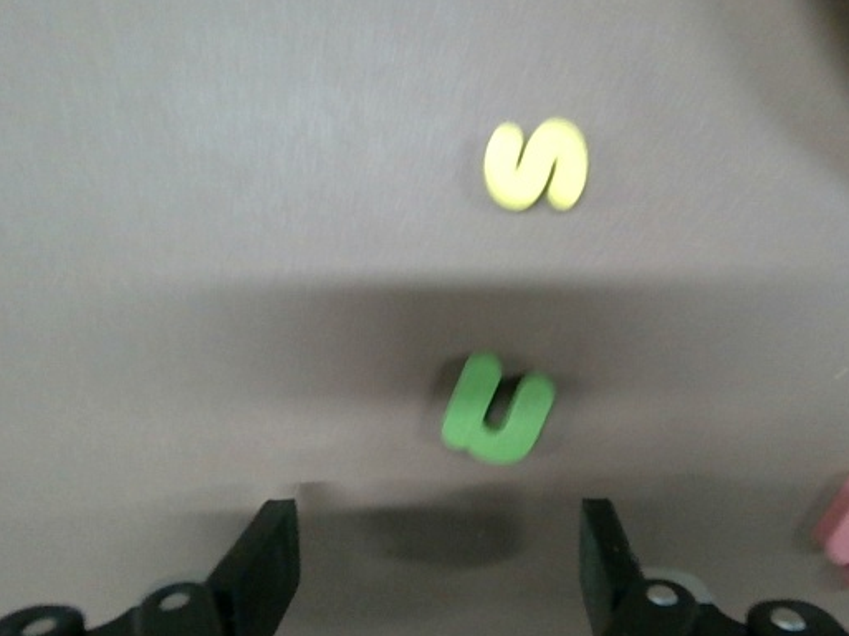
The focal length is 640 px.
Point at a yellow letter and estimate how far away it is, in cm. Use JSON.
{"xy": [551, 163], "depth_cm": 15.5}
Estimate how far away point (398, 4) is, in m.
0.156
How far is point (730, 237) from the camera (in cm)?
16.7
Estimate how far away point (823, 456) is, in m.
0.174
